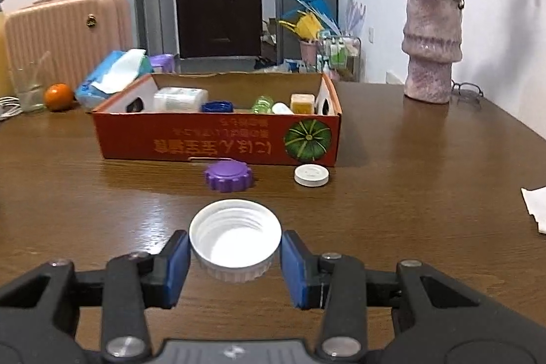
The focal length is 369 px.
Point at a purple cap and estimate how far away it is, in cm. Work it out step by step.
Pixel: (229, 175)
Edge pixels: (204, 176), (253, 176)
Span in pixels = 253 - 204 = 49 px
Physical span ~ 5.5 cm
Distance from the camera = focal length * physical span / span in pixels = 369 * 5.5 / 49 = 41.4 cm
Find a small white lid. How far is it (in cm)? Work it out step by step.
Pixel: (312, 174)
Edge pixels: (294, 174), (329, 177)
Span in pixels = sqrt((329 - 294)**2 + (177 - 174)**2) = 35 px
Physical span ~ 4.1 cm
Distance from the camera = focal length * physical span / span in pixels = 369 * 4.1 / 35 = 43.2 cm
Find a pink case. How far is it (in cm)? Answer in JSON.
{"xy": [67, 33], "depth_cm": 73.1}
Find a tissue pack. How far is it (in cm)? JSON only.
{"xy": [111, 78], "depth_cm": 66.5}
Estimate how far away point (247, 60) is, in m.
4.822
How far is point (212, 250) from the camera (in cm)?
13.7
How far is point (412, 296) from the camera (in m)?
0.072
